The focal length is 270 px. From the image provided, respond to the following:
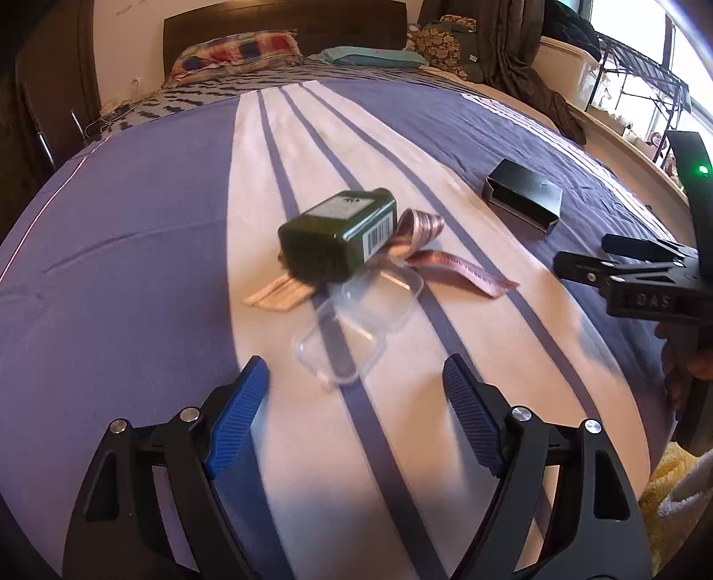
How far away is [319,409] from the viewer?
10.3 centimetres

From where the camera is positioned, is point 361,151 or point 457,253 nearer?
point 457,253

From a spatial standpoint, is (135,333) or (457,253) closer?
(135,333)

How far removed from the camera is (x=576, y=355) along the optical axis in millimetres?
115

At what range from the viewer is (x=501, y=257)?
164 millimetres

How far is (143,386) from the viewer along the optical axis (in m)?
0.10

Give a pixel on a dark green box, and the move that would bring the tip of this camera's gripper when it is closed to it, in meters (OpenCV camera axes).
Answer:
(340, 232), offset (-0.007, -0.059, -0.011)

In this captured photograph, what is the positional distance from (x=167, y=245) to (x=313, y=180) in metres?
0.13

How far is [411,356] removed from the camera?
12.0 cm

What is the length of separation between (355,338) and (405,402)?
3.7cm

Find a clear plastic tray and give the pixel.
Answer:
[356, 321]

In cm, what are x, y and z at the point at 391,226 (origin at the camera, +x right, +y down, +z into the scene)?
(1.9, -3.4, 14.9)

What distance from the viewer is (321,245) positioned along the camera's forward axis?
0.392 ft

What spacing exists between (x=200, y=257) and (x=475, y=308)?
16.6 cm

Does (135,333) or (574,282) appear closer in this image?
(135,333)

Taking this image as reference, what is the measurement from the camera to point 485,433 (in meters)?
0.06

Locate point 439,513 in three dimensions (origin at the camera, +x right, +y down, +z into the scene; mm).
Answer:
(31, 86, 75)

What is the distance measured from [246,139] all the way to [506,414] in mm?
359

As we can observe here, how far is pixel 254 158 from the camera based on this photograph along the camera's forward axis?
24.5 cm
